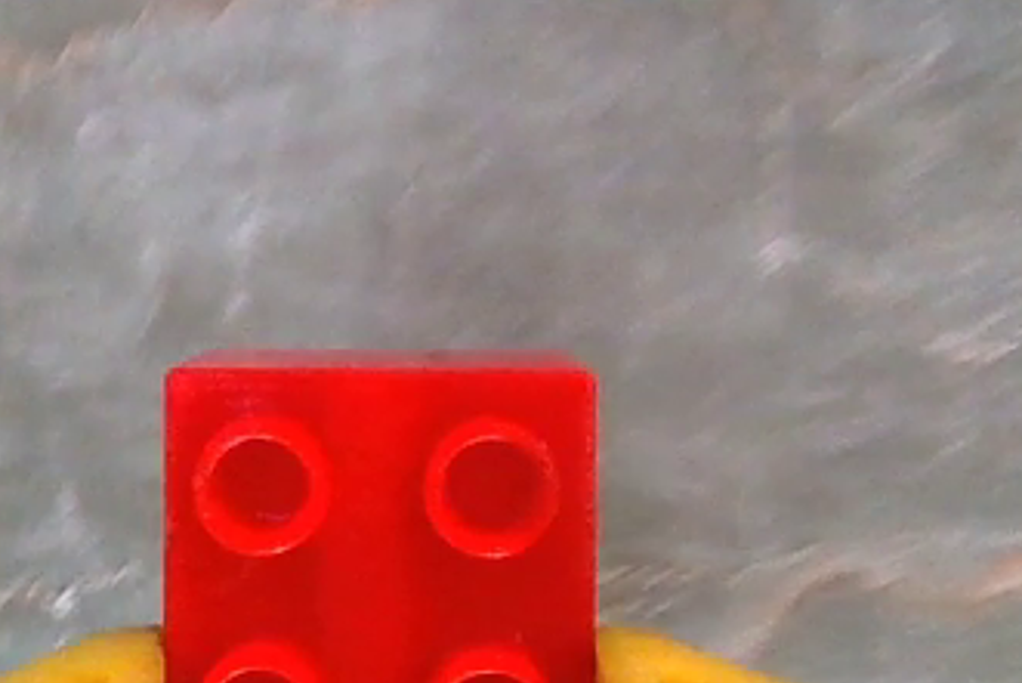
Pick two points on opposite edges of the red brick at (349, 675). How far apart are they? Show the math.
Real span ≈ 3.0 cm
Endpoints: (165, 675), (594, 675)
Apparent span = 594 - 165 = 429 px
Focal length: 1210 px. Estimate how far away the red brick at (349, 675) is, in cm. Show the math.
Distance from the camera = focal length × real span / apparent span = 1210 × 3.0 / 429 = 8.5 cm
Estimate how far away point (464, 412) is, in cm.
8.7
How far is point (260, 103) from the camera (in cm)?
17.1
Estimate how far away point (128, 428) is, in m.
0.168
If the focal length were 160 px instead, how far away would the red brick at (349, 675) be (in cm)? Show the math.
Distance from the camera = focal length × real span / apparent span = 160 × 3.0 / 429 = 1.1 cm
